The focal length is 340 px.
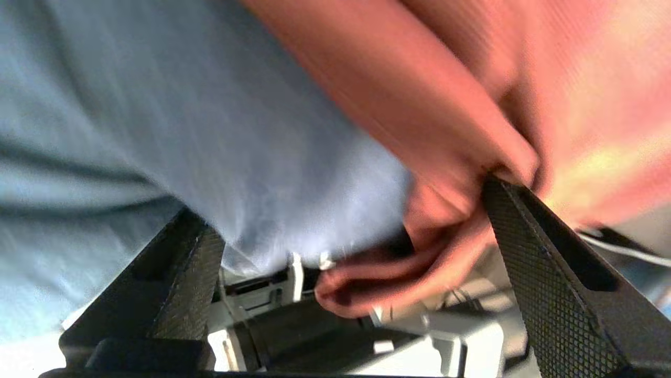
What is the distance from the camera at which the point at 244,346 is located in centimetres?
36.9

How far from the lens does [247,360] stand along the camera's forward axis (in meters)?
0.355

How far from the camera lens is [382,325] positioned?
36.6 cm

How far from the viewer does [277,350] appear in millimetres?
350

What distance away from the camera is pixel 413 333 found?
0.351 meters

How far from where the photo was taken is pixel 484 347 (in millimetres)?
359

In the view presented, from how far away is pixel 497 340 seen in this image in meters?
0.366

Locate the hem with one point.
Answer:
(419, 262)

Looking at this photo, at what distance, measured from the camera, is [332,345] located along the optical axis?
1.118 ft
